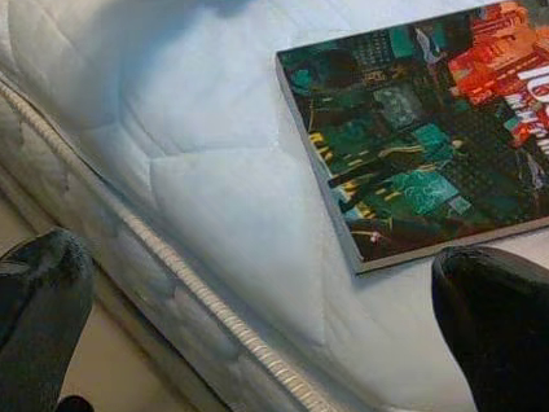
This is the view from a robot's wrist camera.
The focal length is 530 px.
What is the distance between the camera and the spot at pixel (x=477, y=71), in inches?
12.0 inches
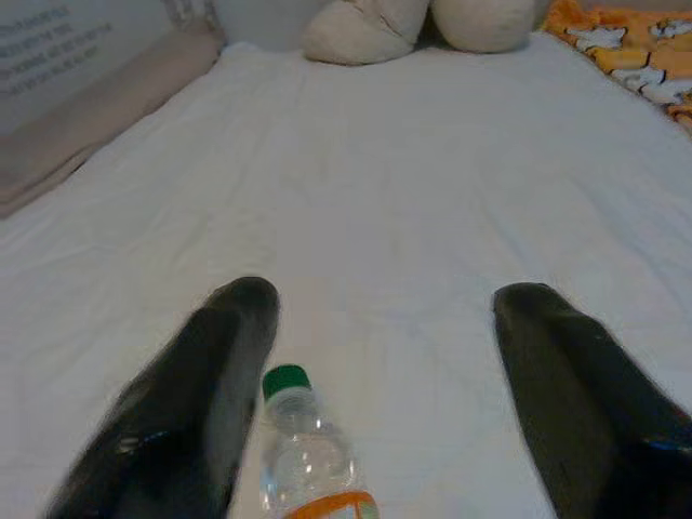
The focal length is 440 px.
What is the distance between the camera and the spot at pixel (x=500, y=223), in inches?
16.8 inches
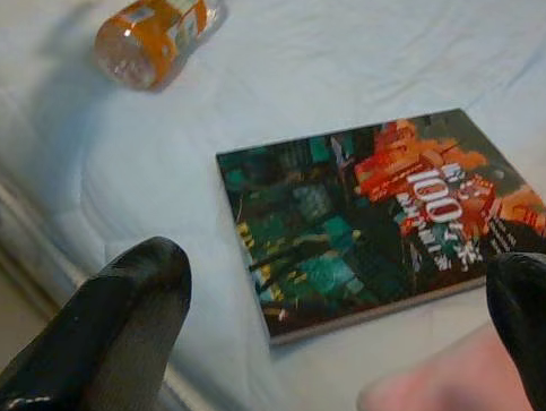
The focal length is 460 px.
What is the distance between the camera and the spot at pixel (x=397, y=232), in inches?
11.3 inches
